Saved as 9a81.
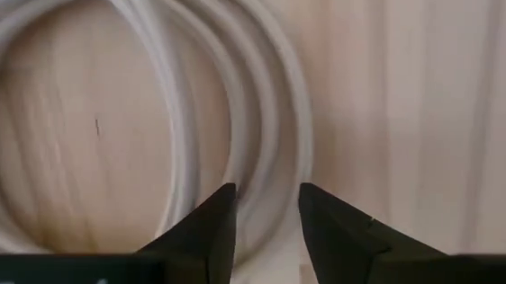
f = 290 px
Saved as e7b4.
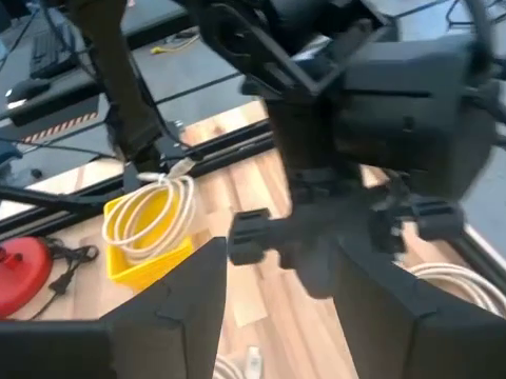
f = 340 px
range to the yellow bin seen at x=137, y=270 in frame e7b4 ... 446 mm
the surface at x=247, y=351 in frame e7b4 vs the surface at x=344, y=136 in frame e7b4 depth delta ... 213 mm
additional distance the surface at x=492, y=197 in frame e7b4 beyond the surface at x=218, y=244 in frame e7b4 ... 1377 mm
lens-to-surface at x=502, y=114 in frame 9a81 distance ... 105 mm
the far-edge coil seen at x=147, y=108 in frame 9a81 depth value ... 106 mm
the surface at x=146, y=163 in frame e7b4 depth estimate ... 612 mm
